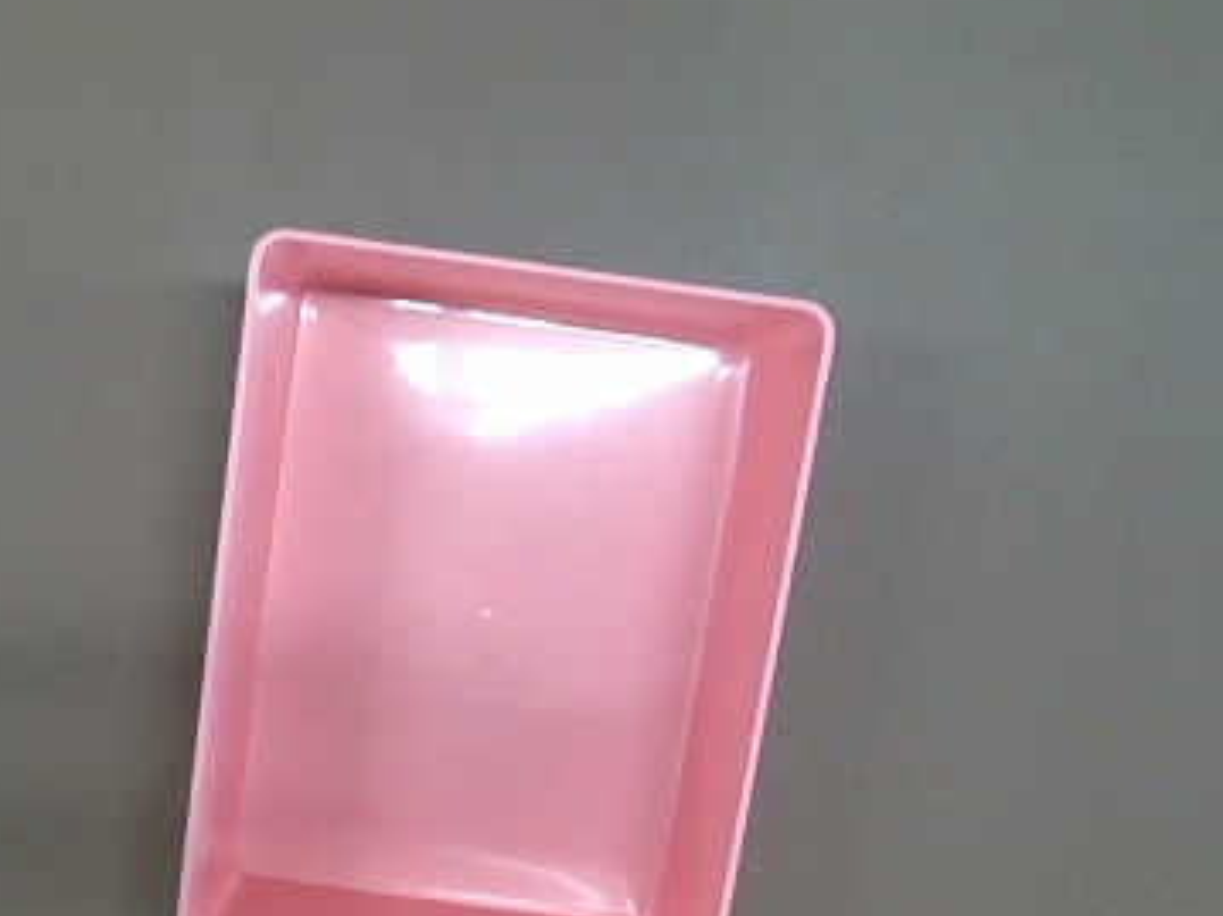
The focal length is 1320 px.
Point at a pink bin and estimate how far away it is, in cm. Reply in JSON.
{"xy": [512, 519], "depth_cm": 65.0}
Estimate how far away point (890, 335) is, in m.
0.631
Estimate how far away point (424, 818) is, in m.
0.677
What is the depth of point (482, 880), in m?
0.682
